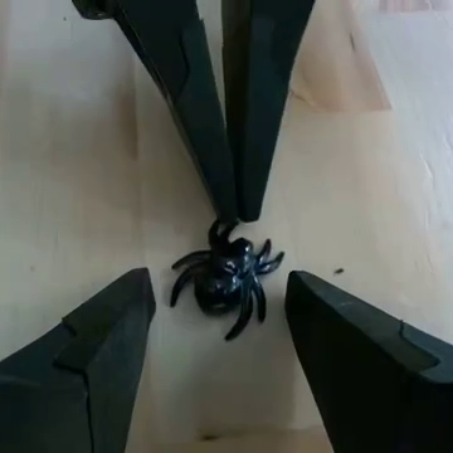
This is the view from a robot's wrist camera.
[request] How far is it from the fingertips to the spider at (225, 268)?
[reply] 1.3 cm
